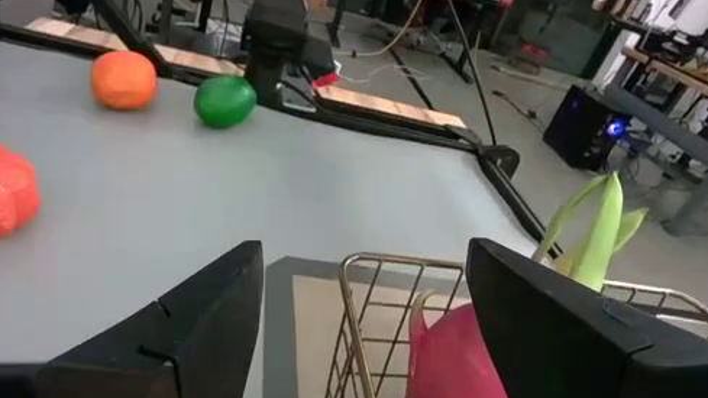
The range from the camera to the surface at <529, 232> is 62 cm.
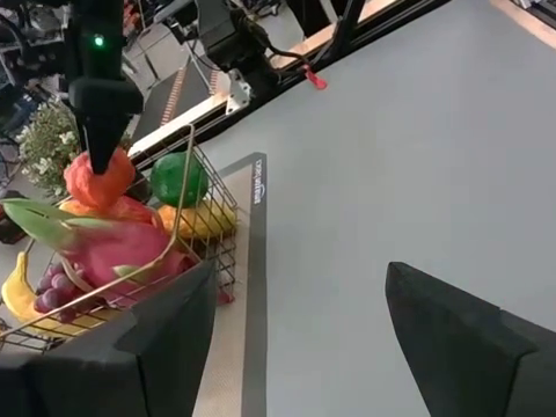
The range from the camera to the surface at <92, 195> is 41 cm.
